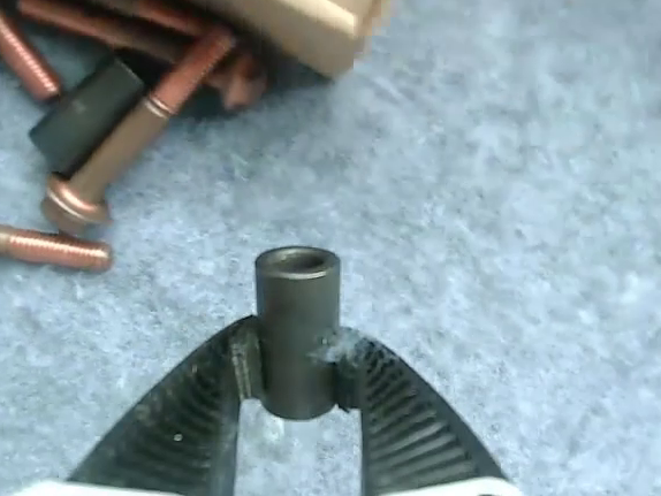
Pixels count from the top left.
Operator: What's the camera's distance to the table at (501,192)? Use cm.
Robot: The camera is 16.8 cm from the table at (501,192).
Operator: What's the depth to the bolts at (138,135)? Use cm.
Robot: It's roughly 14.5 cm from the lens.
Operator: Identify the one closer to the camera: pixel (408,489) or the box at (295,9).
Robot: It's pixel (408,489).
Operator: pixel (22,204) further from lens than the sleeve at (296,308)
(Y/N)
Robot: Y.
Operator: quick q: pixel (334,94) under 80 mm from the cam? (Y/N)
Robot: N.
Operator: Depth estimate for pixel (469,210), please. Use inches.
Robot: I'd say 6.6 in.
